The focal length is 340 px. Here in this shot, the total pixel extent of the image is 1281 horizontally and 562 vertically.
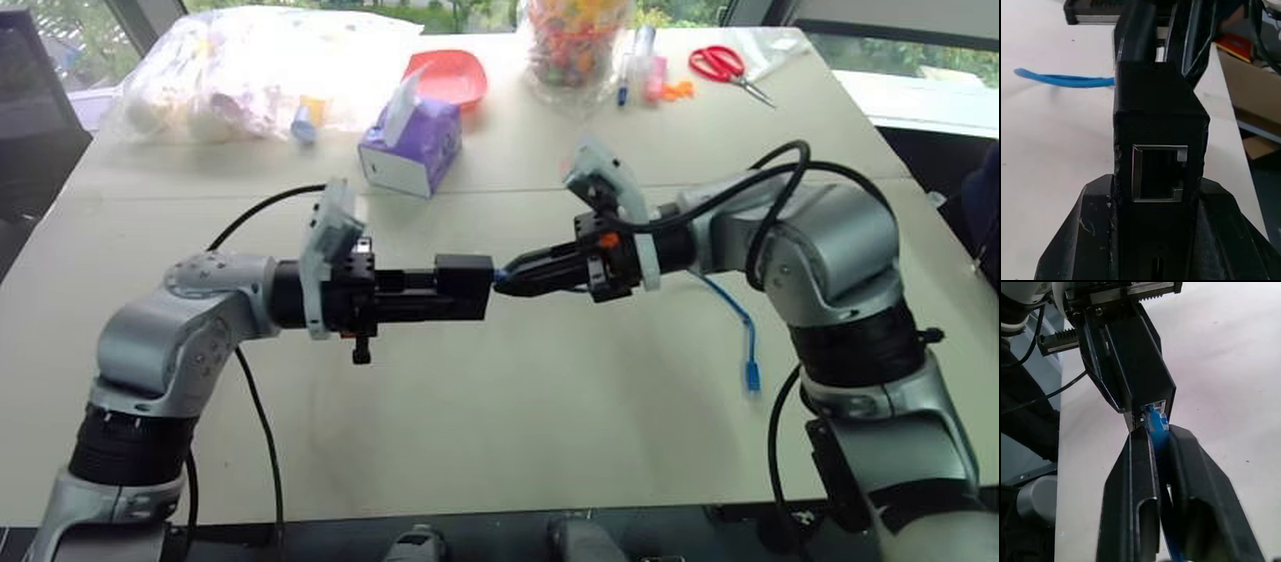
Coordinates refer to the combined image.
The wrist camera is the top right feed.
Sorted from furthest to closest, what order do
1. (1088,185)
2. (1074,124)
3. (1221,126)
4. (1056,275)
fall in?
(1221,126), (1074,124), (1088,185), (1056,275)

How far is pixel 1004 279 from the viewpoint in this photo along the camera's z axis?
190mm

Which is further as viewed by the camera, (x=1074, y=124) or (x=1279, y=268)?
(x=1074, y=124)

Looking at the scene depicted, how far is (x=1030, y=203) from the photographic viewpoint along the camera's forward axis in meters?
0.238

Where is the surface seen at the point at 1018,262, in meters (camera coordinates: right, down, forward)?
(-0.075, 0.076, 0.200)

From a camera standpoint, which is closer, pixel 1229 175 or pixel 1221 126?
pixel 1229 175

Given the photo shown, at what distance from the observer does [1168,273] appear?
84 millimetres

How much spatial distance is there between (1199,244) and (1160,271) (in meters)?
0.014

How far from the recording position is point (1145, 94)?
84 millimetres

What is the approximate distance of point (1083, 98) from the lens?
1.215 feet

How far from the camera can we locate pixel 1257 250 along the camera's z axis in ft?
0.216

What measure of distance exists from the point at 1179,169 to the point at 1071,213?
0.026 meters

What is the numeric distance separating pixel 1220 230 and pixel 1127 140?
0.027 m

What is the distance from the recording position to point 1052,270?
0.061m

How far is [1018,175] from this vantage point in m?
0.254

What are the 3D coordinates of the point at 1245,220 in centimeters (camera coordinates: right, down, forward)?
(2.2, 1.7, 7.4)

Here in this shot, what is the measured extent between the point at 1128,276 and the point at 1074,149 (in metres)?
0.226
